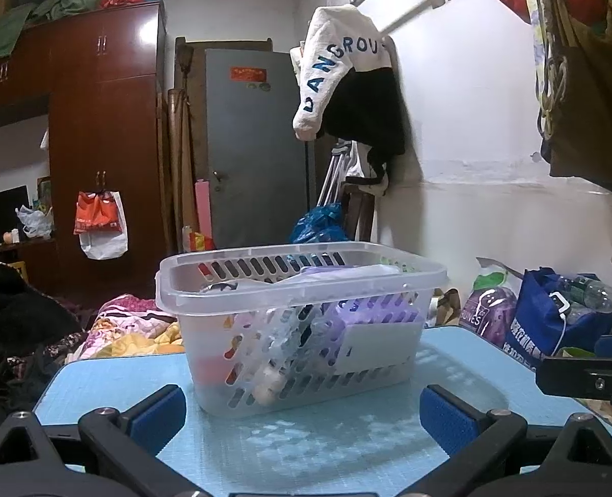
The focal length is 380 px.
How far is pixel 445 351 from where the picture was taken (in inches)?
18.51

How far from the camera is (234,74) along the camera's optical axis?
2.65 metres

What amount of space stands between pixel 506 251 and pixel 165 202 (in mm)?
2146

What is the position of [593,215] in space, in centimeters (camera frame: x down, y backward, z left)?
(-10.6, -70.7, -67.2)

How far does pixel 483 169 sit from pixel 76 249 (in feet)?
7.87

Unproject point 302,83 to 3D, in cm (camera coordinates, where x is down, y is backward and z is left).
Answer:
(-64.1, -137.8, 1.2)

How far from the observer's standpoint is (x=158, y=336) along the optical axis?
1.21 metres

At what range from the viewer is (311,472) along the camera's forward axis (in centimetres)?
25.9

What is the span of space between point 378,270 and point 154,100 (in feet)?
7.70

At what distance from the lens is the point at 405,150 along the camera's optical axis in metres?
1.53

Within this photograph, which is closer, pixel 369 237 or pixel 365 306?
pixel 365 306

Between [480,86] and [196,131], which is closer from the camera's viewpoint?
[480,86]

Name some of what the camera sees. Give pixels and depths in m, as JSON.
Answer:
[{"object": "blue tote bag", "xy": [551, 322], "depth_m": 0.679}, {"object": "white panel", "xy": [376, 342], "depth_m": 0.367}, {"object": "light blue tabletop", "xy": [351, 445], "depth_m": 0.292}, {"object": "white-and-black jacket", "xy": [347, 83], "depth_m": 1.390}, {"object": "purple packet", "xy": [487, 309], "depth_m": 0.978}, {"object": "grey door", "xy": [251, 145], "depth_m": 2.789}]

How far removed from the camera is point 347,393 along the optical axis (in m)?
0.37

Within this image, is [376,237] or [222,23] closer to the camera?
[376,237]

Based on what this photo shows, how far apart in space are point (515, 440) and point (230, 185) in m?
2.83

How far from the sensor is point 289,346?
331 millimetres

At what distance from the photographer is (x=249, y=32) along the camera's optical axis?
281.2cm
